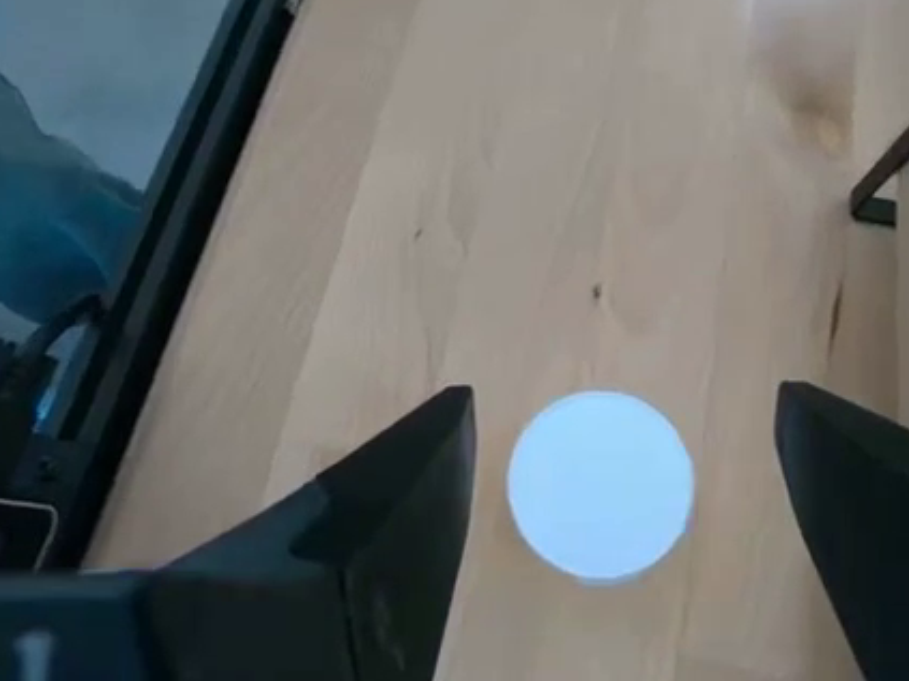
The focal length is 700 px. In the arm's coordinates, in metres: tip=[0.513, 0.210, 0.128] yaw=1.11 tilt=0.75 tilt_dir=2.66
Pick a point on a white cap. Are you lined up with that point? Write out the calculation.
White cap: at (600, 484)
Spot straight below the gripper: (599, 484)
Error right in the picture ≈ 0.000 m
Error up in the picture ≈ 0.000 m
Picture right, in the arm's axes = (cos(yaw), sin(yaw)) = (cos(1.11), sin(1.11)) = (0.445, 0.896)
Picture up, in the arm's axes = (-sin(yaw), cos(yaw)) = (-0.896, 0.445)
Move = error right × picture right + error up × picture up = 0.000 × (0.445, 0.896) + 0.000 × (-0.896, 0.445) = (0.000, 0.000) m
New position = tip + move = (0.513, 0.210) + (0.000, 0.000) = (0.513, 0.210) m
Distance to move = √(0.000² + 0.000²) = 0.000 m
Lined up (within 0.02 m)? 0.000 < 0.02, so yes
